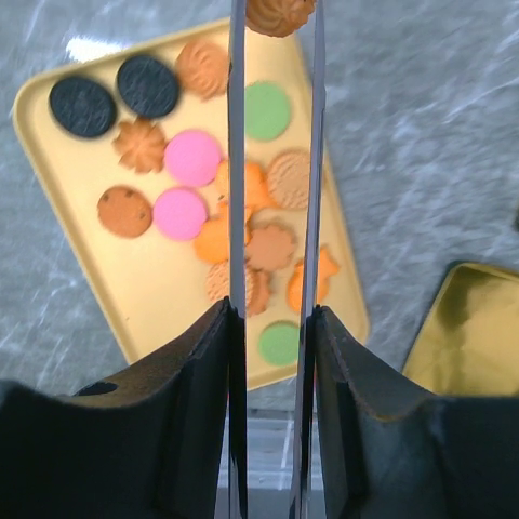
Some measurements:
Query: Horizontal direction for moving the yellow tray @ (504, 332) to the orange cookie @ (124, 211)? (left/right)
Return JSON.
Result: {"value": "left"}
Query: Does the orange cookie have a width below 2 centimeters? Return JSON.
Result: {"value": false}
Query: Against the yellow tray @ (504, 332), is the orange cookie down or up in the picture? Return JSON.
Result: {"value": "up"}
